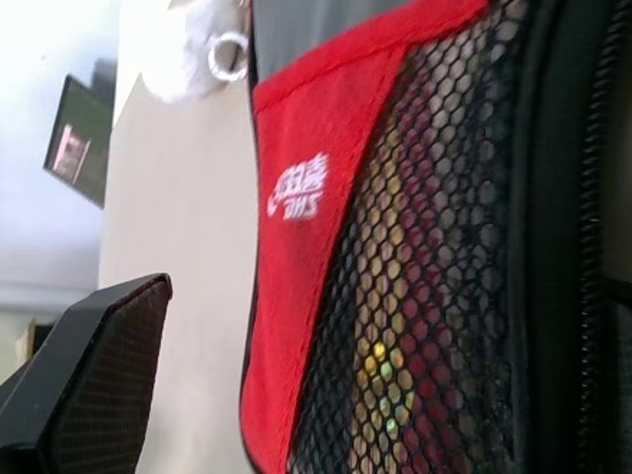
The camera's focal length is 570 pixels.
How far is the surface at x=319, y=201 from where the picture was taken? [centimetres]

14.7 cm from the camera.

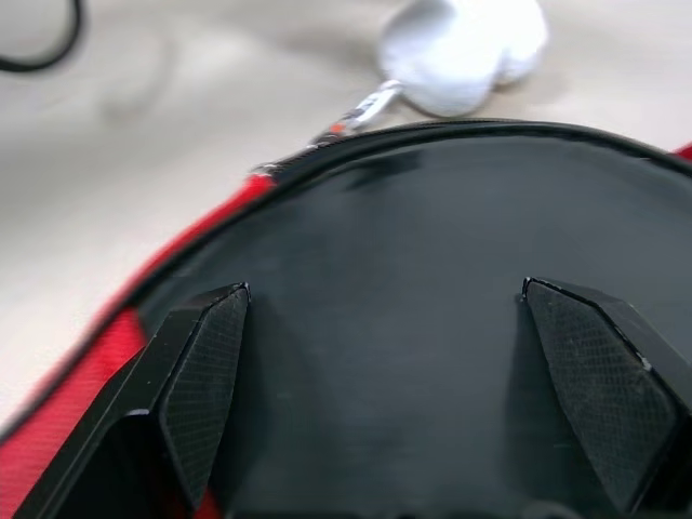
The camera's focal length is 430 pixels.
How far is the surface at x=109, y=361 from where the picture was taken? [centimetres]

9.7 cm from the camera.

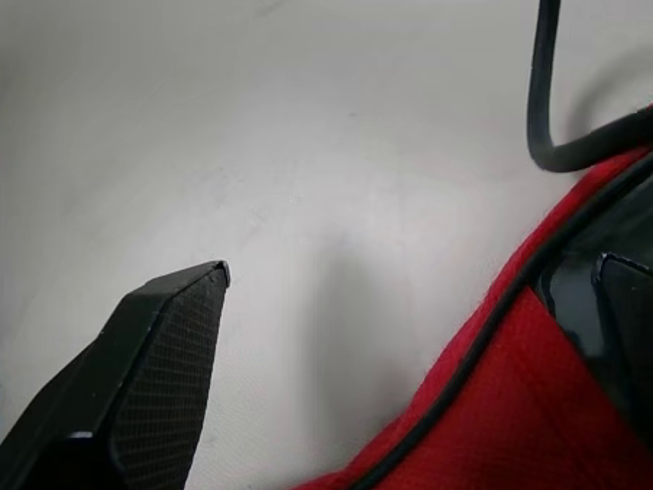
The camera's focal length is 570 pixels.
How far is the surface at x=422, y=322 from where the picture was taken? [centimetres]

11.7 cm from the camera.

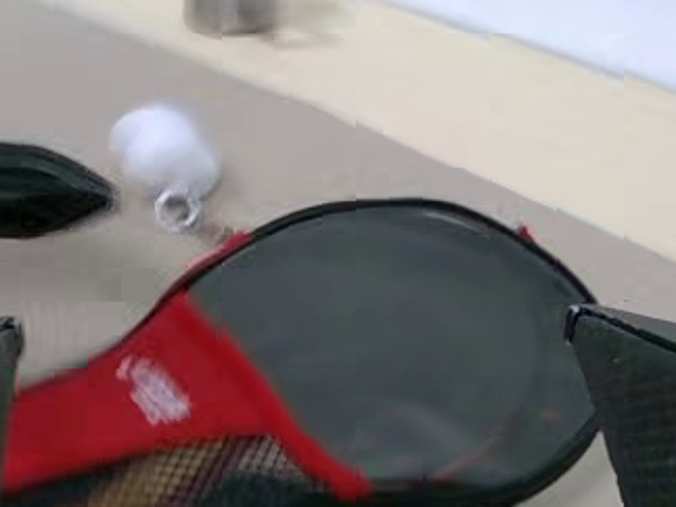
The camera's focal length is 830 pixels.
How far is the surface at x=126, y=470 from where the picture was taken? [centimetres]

27.6 cm from the camera.

